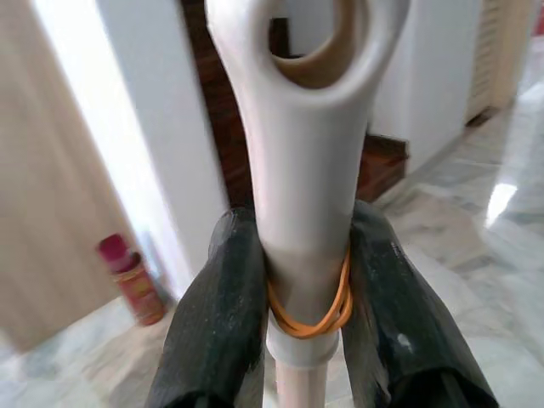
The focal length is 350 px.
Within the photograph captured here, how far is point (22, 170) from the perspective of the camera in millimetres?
908

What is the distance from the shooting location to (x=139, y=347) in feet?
3.382

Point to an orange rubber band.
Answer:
[308, 330]

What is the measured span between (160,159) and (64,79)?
418mm

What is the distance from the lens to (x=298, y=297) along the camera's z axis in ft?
0.256

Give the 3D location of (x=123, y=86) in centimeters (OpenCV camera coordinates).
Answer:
(-28.0, -21.6, 63.8)

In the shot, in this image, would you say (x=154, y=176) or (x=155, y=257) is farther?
(x=155, y=257)

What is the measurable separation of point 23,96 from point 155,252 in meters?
0.521

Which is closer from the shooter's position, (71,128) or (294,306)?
(294,306)

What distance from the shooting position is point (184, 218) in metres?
0.813

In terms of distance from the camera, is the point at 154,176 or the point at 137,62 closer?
the point at 137,62

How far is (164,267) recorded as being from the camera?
102.1cm

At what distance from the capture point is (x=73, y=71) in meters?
0.823

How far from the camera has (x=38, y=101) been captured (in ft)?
2.901

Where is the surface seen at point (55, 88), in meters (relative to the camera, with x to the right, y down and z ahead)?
(-0.571, -0.298, 0.897)

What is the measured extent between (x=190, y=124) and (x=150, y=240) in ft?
1.363

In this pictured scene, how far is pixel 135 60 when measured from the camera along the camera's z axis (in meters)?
0.614

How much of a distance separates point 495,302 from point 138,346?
3.442ft
